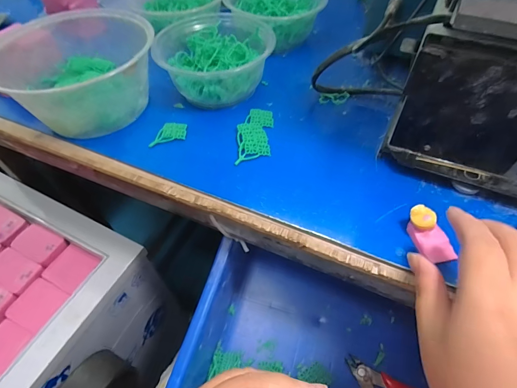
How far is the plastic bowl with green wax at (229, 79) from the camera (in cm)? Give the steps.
Endpoints: (150, 49), (274, 49)
Real span ~ 14.7 cm
Span in the image = 274 - 150 = 124 px
Focal length ~ 320 px
Distance from the camera = focal length * real span / span in the image = 320 * 14.7 / 124 = 37.9 cm
